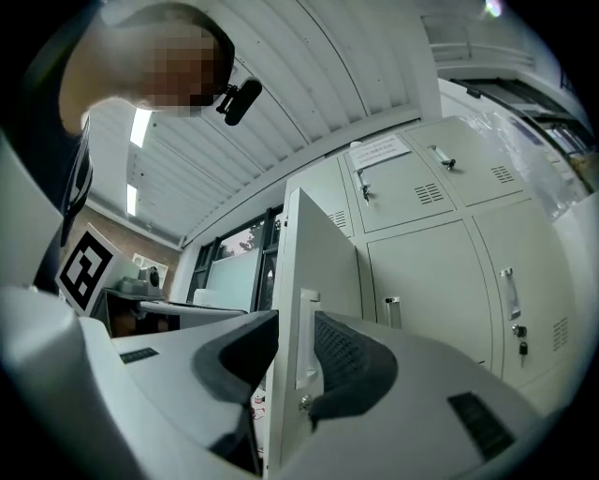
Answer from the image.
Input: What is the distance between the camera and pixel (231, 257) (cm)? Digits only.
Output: 231
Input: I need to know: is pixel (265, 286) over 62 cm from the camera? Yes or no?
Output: yes
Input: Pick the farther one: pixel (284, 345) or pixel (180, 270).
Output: pixel (180, 270)
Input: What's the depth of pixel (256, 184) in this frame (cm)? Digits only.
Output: 190
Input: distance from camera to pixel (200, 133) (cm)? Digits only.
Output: 127
